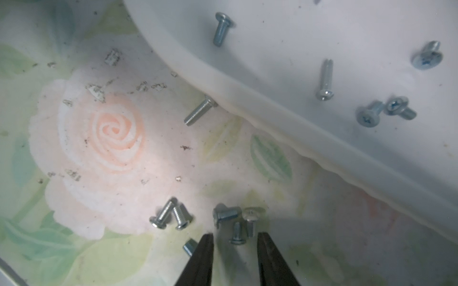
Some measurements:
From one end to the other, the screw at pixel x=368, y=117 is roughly 0.019 meters.
